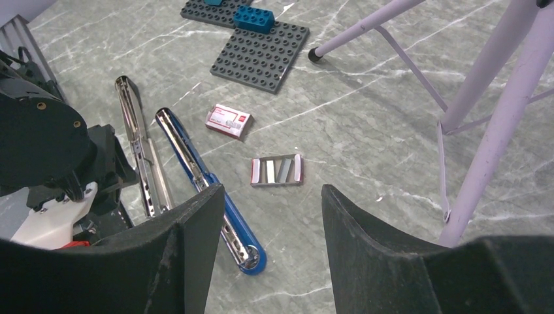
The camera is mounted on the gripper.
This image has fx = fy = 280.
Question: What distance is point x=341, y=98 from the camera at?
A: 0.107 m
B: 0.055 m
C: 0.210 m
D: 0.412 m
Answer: D

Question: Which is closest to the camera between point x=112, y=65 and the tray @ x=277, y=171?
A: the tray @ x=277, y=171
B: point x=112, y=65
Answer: A

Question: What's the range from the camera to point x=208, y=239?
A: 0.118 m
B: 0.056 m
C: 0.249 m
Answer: A

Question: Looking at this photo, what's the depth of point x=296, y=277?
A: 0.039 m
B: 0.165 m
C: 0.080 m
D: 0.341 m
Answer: D

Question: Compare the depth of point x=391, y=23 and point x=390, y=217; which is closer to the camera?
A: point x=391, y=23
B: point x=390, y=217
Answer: B

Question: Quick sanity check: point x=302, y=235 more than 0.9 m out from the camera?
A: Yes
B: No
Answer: B

